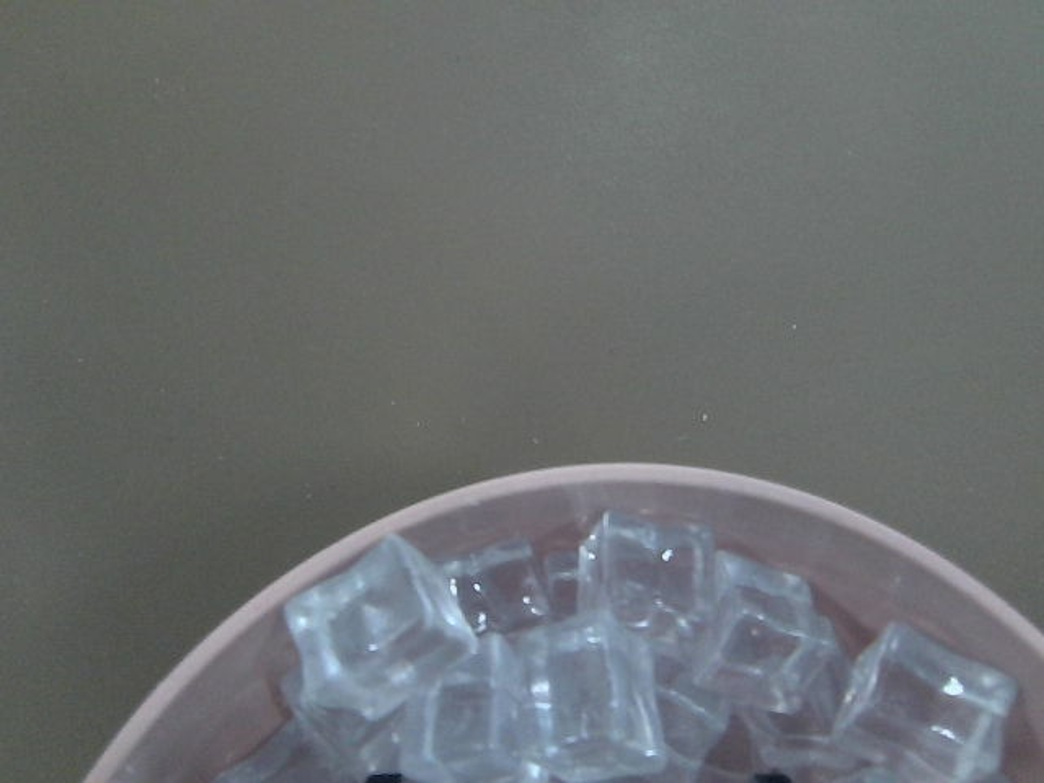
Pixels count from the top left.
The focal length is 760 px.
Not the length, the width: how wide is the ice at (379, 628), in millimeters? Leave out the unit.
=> 34
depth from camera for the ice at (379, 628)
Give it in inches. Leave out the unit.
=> 6.2
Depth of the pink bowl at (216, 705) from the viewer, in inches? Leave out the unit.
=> 6.2
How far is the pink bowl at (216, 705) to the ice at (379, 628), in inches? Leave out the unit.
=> 1.5
